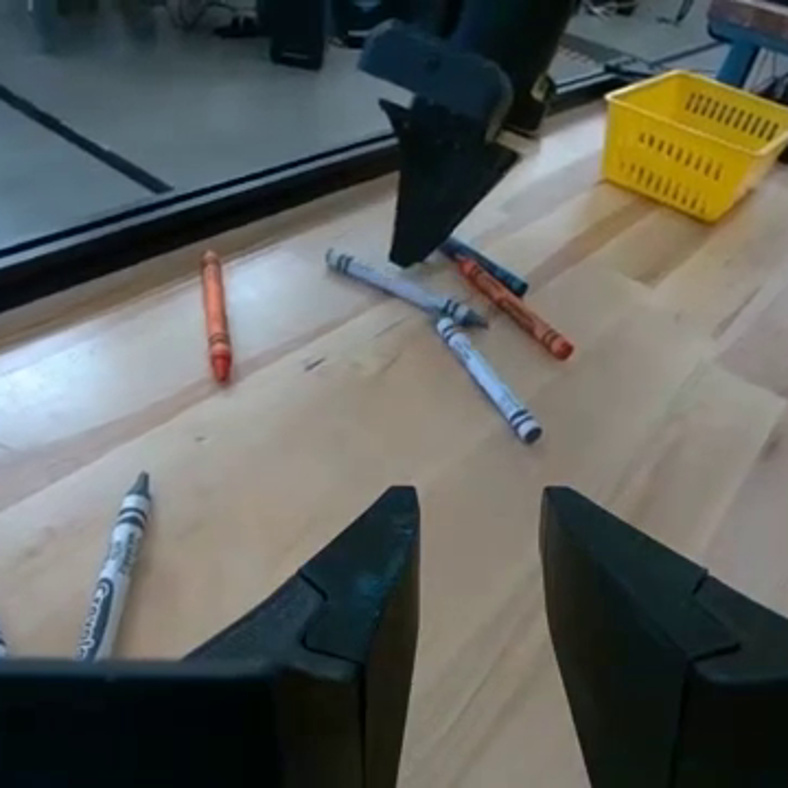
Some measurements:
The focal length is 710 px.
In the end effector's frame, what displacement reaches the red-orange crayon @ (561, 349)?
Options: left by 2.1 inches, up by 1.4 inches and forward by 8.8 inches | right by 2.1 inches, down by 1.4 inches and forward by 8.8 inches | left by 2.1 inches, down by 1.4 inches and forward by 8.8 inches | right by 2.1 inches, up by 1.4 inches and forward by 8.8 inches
right by 2.1 inches, down by 1.4 inches and forward by 8.8 inches
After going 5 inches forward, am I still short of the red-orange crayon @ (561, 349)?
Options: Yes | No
Yes
